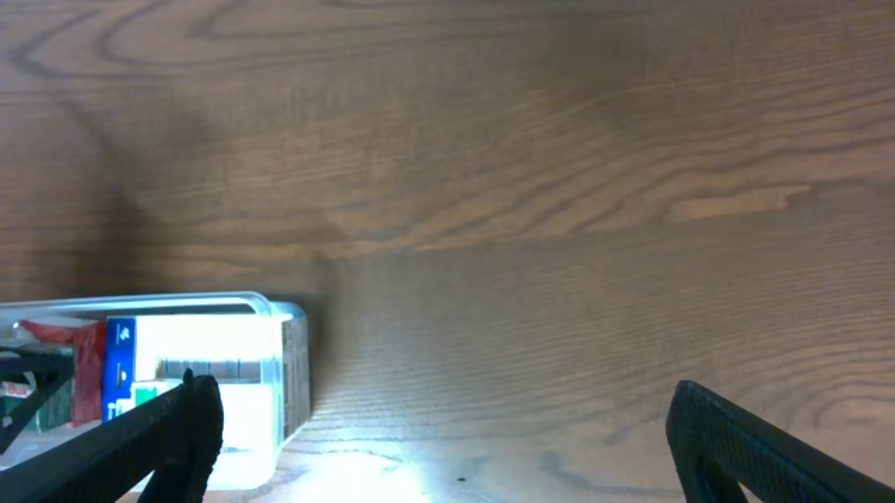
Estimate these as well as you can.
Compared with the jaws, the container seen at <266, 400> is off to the left.
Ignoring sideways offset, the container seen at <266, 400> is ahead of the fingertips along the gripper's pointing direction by 18.6 cm.
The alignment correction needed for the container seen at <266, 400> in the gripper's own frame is 13.3 cm to the left and 17.0 cm down.
